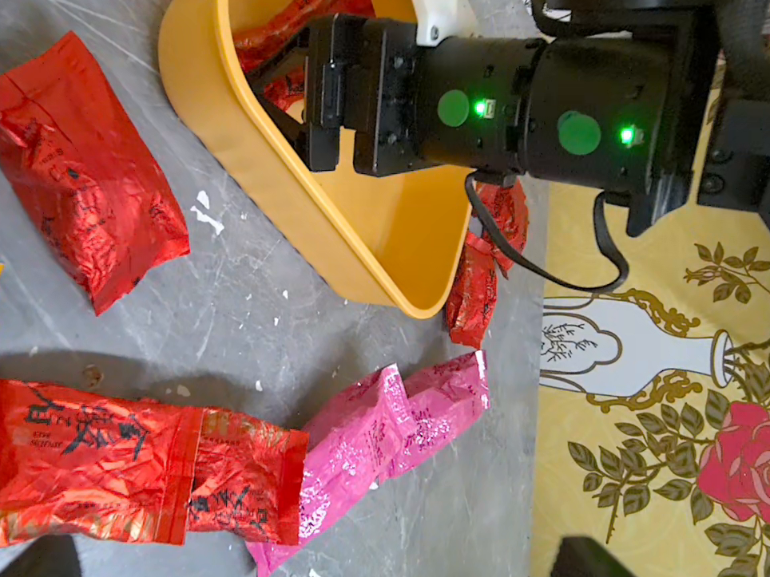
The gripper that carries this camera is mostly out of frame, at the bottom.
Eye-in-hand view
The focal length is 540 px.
Work out how far the gripper fingertips are from the red sachet at (81, 169). -> 6.4 in
